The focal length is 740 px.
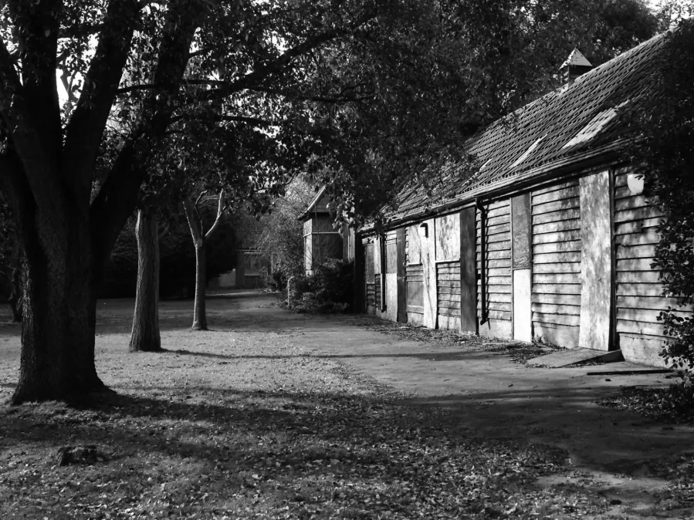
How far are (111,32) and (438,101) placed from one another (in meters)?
4.91

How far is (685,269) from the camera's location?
749 centimetres

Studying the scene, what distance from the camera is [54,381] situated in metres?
9.05

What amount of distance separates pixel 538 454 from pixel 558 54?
25.8ft

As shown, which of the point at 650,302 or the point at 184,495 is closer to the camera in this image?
the point at 184,495

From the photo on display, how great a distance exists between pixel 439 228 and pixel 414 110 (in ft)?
31.2

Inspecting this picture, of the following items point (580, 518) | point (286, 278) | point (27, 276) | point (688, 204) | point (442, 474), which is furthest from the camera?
point (286, 278)

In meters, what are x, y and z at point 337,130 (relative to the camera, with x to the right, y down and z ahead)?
(-0.14, -1.94, 11.11)

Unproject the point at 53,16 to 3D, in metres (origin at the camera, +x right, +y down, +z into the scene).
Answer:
(-3.16, -2.63, 8.03)

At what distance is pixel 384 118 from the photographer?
36.9 ft

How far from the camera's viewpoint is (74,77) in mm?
9034

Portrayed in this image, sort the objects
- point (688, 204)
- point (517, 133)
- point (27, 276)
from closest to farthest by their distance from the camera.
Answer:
point (688, 204) → point (27, 276) → point (517, 133)

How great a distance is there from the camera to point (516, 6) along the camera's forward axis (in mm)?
11109

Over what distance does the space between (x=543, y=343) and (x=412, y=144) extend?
5559 millimetres

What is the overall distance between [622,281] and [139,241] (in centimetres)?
1012

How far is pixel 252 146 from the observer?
10.5 metres

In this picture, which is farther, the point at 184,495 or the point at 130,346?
the point at 130,346

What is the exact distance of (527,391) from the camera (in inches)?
387

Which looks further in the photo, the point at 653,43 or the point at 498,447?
the point at 653,43

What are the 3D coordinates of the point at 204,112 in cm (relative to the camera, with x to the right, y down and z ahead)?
(-197, -205, 1028)

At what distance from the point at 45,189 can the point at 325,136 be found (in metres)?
3.76

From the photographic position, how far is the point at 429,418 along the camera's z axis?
8351mm

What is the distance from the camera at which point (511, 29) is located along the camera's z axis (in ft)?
36.2
